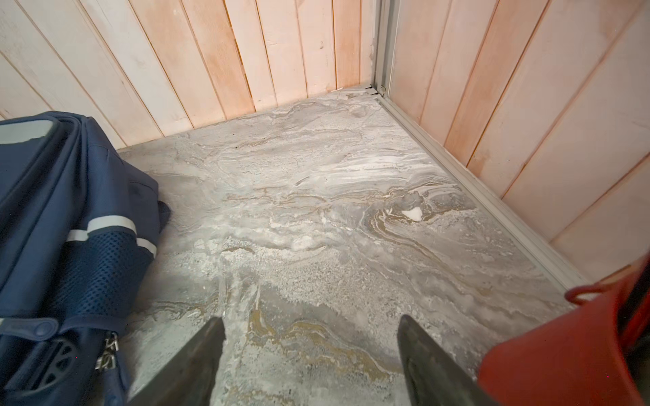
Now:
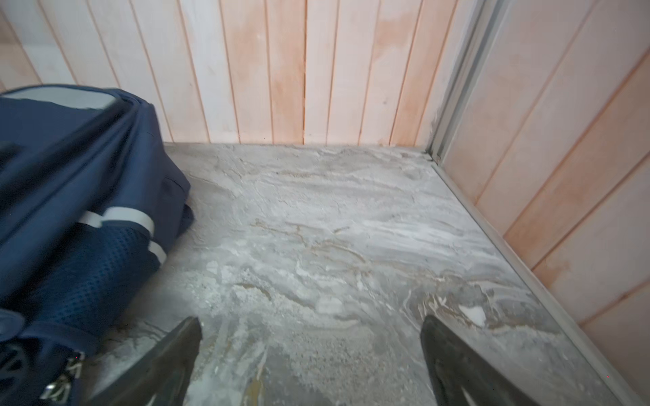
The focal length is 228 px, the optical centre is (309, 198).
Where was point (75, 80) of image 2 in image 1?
[2, 115]
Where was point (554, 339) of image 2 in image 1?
[472, 213]
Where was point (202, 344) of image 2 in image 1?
[208, 301]
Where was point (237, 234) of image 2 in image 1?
[213, 212]
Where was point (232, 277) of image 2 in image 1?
[218, 247]
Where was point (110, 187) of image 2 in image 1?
[83, 203]
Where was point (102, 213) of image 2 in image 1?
[85, 227]
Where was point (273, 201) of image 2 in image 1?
[238, 174]
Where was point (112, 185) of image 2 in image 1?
[85, 201]
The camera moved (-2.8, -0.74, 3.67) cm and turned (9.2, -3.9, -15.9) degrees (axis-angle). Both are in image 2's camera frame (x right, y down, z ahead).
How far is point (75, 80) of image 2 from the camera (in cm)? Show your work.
Match in image 1: (2, 115)
Lens distortion: small, but non-square pixels can throw off triangulation
Depth by eye ~ 42.1 cm
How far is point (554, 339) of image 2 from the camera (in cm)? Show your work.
Match in image 1: (472, 213)
Lens distortion: small, but non-square pixels can throw off triangulation
Depth by eye ~ 19.2 cm
